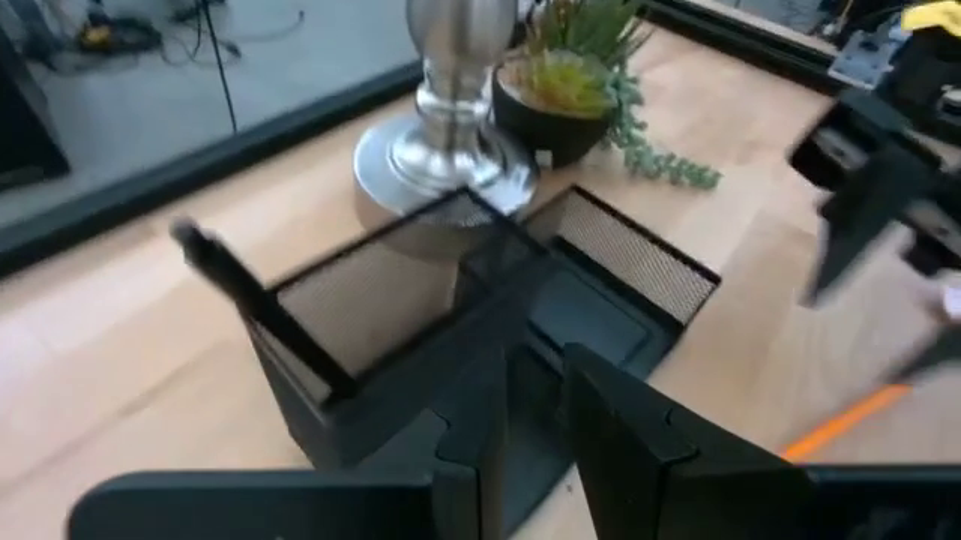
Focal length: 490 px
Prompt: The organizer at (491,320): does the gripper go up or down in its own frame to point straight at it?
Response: For pointing at the organizer at (491,320), the required vertical shift in the gripper frame is down.

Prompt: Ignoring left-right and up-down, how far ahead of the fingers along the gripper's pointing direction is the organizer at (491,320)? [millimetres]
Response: The approach depth from the fingertips to the organizer at (491,320) is about 78 millimeters.

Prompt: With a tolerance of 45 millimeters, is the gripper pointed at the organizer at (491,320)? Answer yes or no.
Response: Yes

